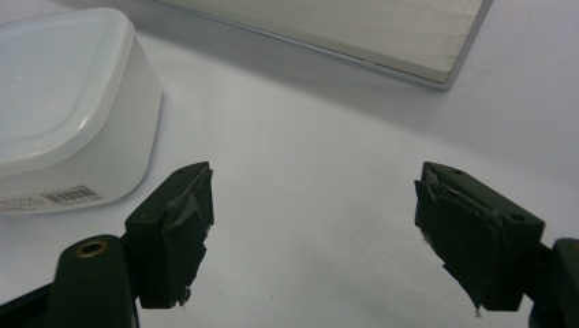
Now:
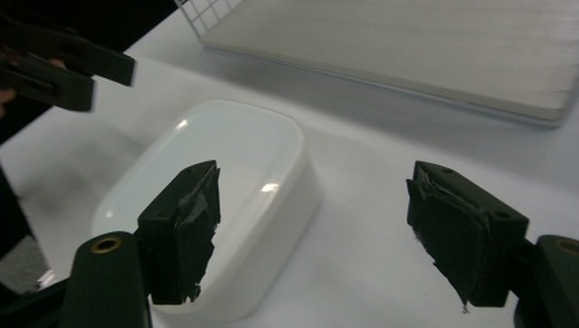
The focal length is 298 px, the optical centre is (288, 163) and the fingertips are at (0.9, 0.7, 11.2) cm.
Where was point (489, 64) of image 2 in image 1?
[396, 29]
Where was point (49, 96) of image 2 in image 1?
out of view
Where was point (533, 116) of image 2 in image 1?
[428, 78]
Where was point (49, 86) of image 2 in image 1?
out of view
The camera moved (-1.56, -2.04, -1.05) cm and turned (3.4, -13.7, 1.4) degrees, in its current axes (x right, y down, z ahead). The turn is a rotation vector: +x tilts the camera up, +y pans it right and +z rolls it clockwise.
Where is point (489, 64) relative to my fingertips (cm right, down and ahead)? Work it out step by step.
Match in image 1: (396, 29)
Lens distortion: small
Corrected for the turn = (396, 29) rotated by (-3.4, 13.7, -1.4) degrees = (478, 31)
Parallax in y = 31 − 64 = -33 px
Pixels from centre = 31 − 163 = -132 px
Depth = (focal length × move down − pixels from centre × move ahead) / parallax = (298 × (-2.04) − (-132) × (-1.05)) / (-33) = (-607.92 − 138.6) / (-33) = -746.52 / (-33) = 22.6 cm
Right of the camera ≈ 15.4 cm
Down from the camera ≈ -7.6 cm
From the fingertips = (right, down, depth) − fingertips = (15.4, -7.6, 22.6) − (0.9, 0.7, 11.2) = (14.5, -8.3, 11.4) cm
Would closing now pinch that exact spot? no
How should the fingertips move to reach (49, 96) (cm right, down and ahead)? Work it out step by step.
Match in image 1: out of view, so can't triangulate
Depth by eye ≈ 19.1 cm
Right of the camera ≈ -15.5 cm
Down from the camera ≈ -4.4 cm
From the fingertips = (right, down, depth) − fingertips = (-15.5, -4.4, 19.1) − (0.9, 0.7, 11.2) = (-16.4, -5.1, 7.9) cm
Would closing now pinch that exact spot? no
